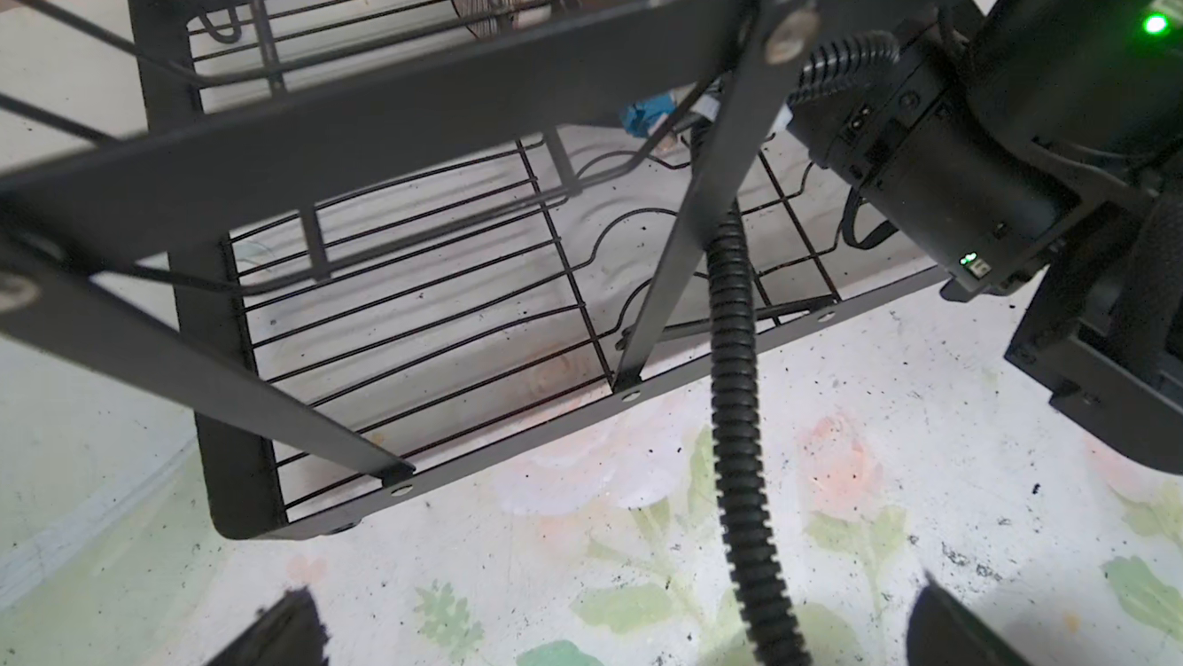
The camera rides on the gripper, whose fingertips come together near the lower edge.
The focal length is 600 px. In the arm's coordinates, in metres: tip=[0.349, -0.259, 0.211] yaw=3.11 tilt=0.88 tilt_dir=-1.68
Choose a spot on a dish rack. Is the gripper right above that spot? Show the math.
Dish rack: pixel (323, 164)
Where the gripper would land: (575, 588)
Offset right in the image ≈ -0.039 m
Offset up in the image ≈ 0.050 m
Image right, in the arm's axes = (cos(yaw), sin(yaw)) = (cos(3.11), sin(3.11)) = (-1.000, 0.032)
Image up, in the arm's axes = (-sin(yaw), cos(yaw)) = (-0.032, -1.000)
Move = offset right × image right + offset up × image up = -0.039 × (-1.000, 0.032) + 0.050 × (-0.032, -1.000) = (0.037, -0.051) m
Goal = tip + move = (0.349, -0.259) + (0.037, -0.051) = (0.386, -0.310) m
Distance to move = √(0.037² + (-0.051)²) = 0.063 m
Lined up (within 0.02 m)? 0.063 ≥ 0.02, so no
